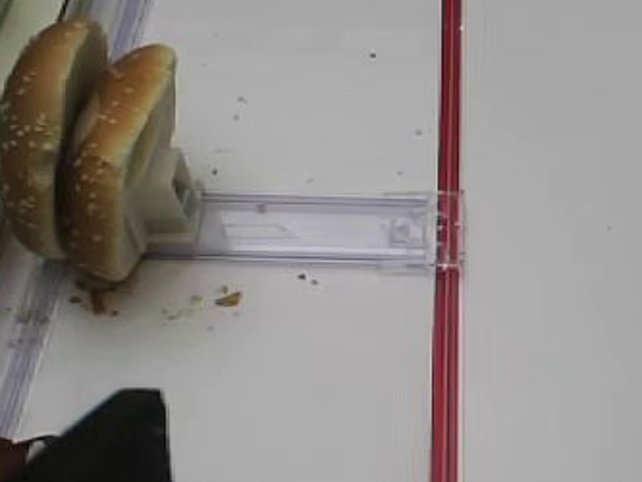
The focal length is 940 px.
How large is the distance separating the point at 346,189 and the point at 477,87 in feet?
0.288

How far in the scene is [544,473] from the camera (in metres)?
0.342

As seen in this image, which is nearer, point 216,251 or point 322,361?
point 322,361

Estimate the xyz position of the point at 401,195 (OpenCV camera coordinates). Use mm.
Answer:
(36, -20, 418)

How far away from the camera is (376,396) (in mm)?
365

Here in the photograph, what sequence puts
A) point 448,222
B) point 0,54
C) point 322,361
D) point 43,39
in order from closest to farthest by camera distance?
point 43,39
point 322,361
point 448,222
point 0,54

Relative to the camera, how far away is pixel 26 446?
31.7cm

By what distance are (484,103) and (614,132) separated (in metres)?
0.063

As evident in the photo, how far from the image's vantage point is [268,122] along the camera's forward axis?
44.9 centimetres

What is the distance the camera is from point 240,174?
432 mm

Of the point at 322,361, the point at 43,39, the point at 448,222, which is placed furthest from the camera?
the point at 448,222

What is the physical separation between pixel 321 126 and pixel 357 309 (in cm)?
10.2

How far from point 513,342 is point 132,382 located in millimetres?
149

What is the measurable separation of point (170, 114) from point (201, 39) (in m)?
0.117

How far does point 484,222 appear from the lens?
40.6 centimetres

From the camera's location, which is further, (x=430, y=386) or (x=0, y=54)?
(x=0, y=54)

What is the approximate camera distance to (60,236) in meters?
0.360

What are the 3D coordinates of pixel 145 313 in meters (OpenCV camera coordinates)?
(-0.070, 0.029, 0.394)

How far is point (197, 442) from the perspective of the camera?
36.1 cm

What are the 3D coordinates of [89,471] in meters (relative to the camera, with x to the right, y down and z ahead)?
(-0.023, 0.023, 0.099)

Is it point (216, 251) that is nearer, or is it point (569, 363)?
point (569, 363)

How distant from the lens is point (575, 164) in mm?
420

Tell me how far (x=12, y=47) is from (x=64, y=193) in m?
0.173
